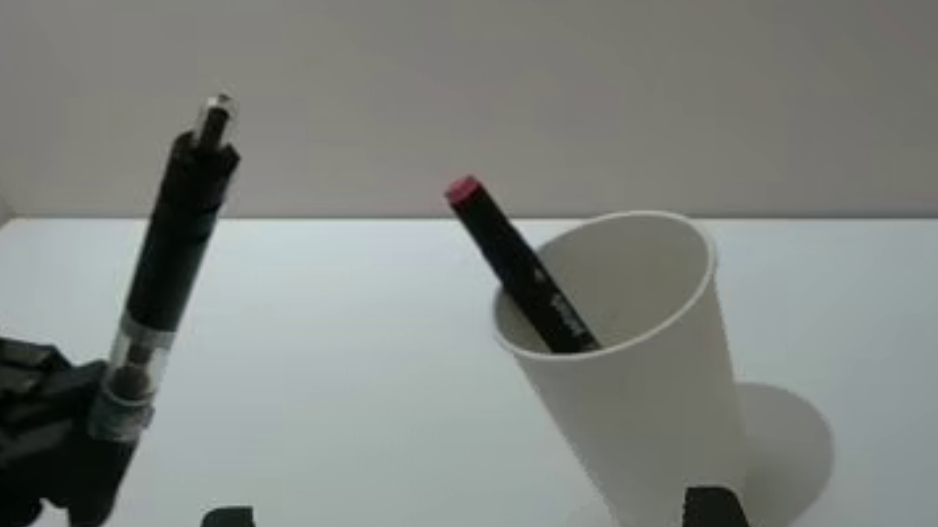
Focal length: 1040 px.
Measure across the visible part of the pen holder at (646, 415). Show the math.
Actual size ≈ 12.2 cm
Edge pixels: (567, 232), (734, 488)
Size in the image = √((734 - 567)² + (488 - 232)²) = 306 px
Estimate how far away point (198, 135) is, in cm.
17.6
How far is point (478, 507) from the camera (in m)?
0.491
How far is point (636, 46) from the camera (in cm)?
55.4
